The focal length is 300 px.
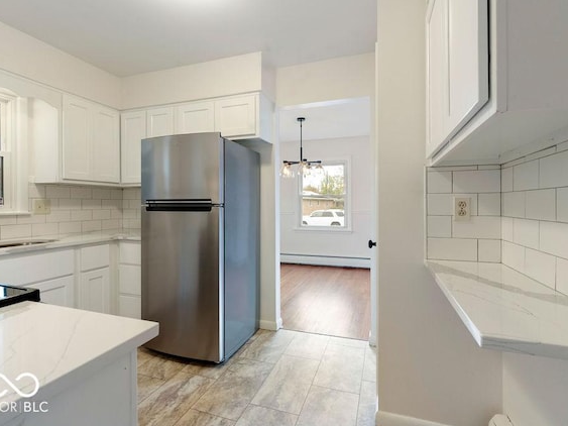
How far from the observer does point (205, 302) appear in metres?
2.10

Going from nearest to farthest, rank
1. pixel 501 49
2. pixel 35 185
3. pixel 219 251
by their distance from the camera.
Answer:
pixel 501 49, pixel 219 251, pixel 35 185

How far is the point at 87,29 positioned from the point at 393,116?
2.18 meters

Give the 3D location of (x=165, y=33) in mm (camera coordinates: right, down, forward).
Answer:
(-855, -1294, 2150)

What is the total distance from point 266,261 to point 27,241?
6.28 feet

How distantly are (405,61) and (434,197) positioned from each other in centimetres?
68

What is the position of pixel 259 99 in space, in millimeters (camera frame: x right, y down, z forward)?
(-200, -926, 2440)

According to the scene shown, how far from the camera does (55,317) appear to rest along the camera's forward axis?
28.0 inches

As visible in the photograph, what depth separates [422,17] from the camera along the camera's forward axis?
1452mm

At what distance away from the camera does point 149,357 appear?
7.35ft

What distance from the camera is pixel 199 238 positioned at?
2104mm

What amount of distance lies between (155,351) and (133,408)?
1.89m

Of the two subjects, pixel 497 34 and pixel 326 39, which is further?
pixel 326 39

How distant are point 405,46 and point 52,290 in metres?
2.69

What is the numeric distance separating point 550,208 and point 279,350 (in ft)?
6.48

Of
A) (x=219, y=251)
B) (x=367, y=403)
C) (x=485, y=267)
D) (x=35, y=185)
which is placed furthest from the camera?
(x=35, y=185)

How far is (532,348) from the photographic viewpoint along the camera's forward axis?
0.58 m

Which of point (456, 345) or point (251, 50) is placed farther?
point (251, 50)

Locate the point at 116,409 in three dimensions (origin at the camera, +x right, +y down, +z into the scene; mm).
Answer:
(-355, 415, 625)

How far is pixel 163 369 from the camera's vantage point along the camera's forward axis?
207 centimetres

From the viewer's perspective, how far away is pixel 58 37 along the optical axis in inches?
86.3

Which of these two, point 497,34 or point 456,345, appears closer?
point 497,34

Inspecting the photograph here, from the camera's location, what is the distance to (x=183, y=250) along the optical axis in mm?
2140
